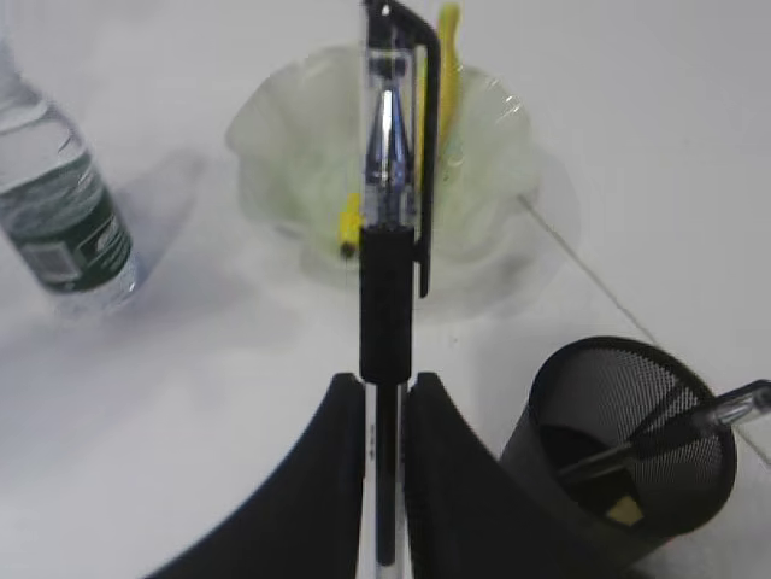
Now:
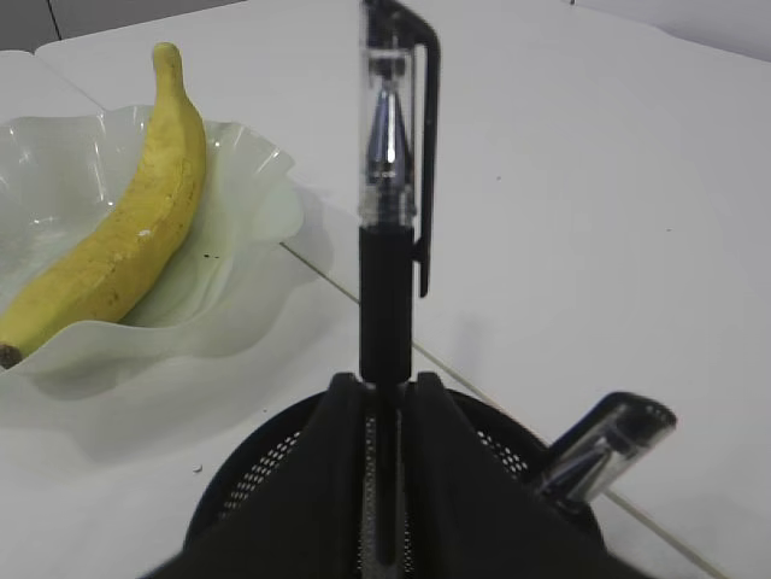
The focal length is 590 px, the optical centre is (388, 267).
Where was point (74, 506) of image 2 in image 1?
hidden
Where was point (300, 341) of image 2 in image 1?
[518, 262]
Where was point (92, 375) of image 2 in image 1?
hidden
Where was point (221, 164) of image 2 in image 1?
[467, 107]
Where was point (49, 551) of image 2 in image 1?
hidden
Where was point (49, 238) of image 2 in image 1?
[334, 147]
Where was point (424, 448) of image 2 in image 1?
on the gripper
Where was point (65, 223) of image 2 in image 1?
[344, 136]
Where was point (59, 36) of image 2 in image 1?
out of view
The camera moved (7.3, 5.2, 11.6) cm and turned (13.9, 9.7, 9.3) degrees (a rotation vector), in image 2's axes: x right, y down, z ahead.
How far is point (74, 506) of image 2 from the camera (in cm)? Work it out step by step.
Match in image 1: hidden, so can't triangulate
Estimated depth ≈ 23.3 cm
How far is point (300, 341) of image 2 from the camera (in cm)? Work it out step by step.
Match in image 1: (518, 262)
Lens distortion: small
Without the rotation = (518, 262) rotated by (-13.9, -9.7, -9.3) degrees = (427, 393)
Parallax in x = 427 - 300 = 127 px
Pixels from centre = 427 - 388 = 39 px
Depth = (focal length · move right - pixels from centre · move ahead) / parallax = (590 · 7.3 - 39 · 11.6) / 127 = (4307 - 452.4) / 127 = 3854.6 / 127 = 30.4 cm
